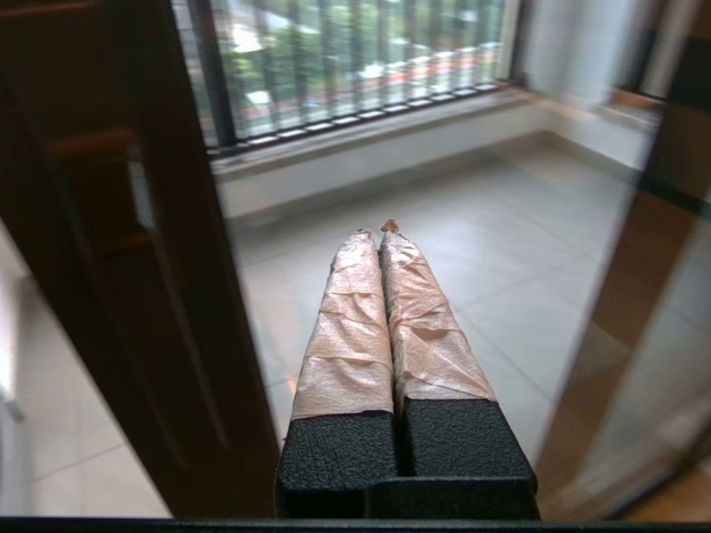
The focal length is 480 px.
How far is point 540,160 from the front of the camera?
2.61 m

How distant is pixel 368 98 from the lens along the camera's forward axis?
233.9 centimetres

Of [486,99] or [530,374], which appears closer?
[530,374]

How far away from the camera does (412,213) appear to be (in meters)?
2.29

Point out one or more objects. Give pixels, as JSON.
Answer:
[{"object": "stile", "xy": [172, 295]}]

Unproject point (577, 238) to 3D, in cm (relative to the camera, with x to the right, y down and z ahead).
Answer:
(93.6, -11.6, 207.1)

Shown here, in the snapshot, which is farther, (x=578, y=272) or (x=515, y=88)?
(x=515, y=88)

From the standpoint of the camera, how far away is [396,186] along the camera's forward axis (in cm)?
245.0

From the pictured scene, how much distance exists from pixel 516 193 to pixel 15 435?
2.21m

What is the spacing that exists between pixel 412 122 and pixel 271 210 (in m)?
0.82

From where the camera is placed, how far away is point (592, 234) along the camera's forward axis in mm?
2091

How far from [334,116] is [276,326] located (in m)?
1.13

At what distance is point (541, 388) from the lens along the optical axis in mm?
1489

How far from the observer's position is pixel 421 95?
8.095ft

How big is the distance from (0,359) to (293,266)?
105.0 centimetres

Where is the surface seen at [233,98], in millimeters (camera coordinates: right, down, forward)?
(-518, -712, 2030)

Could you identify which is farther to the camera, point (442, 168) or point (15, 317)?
point (442, 168)

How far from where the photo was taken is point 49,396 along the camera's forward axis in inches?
55.65
